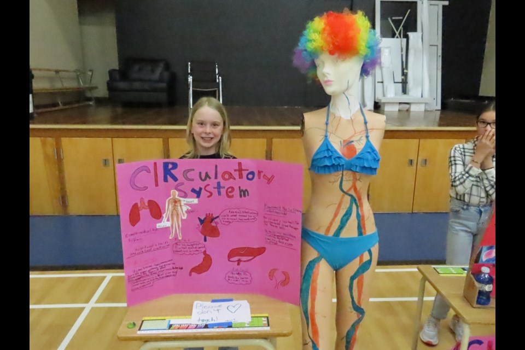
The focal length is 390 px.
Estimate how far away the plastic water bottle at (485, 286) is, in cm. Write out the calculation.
Opposite edges: (483, 266), (485, 306)
Real span ≈ 13.9 cm
Apparent span = √((485 - 483)² + (306 - 266)²) = 40 px
Distance from the camera = focal length × real span / apparent span = 390 × 13.9 / 40 = 135.5 cm
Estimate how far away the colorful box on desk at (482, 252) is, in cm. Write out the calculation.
Opposite edges: (494, 205), (493, 307)
Real span ≈ 36.2 cm
Apparent span = √((494 - 493)² + (307 - 205)²) = 102 px
Distance from the camera = focal length × real span / apparent span = 390 × 36.2 / 102 = 138.4 cm
